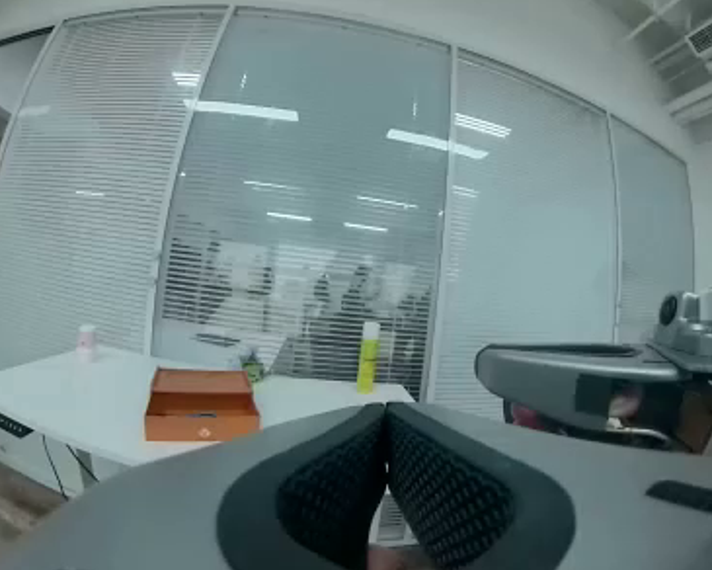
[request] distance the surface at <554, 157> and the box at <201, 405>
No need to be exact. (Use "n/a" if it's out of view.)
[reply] 1.82 m
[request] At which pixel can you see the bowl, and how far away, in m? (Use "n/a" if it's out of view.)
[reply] n/a
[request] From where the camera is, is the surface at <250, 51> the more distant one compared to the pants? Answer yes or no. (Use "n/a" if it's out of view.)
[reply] n/a
